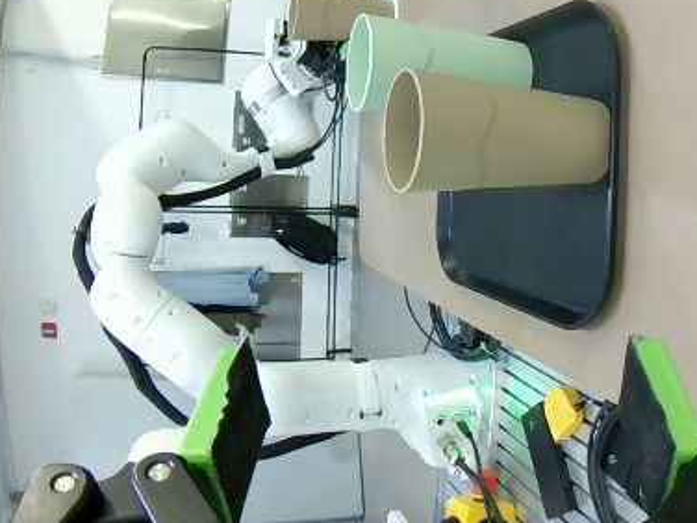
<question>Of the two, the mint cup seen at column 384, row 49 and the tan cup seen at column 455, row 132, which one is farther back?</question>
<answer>mint cup</answer>
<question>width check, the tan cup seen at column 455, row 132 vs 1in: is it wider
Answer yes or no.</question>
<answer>yes</answer>
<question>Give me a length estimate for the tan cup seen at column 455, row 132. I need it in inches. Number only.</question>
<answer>6.6</answer>
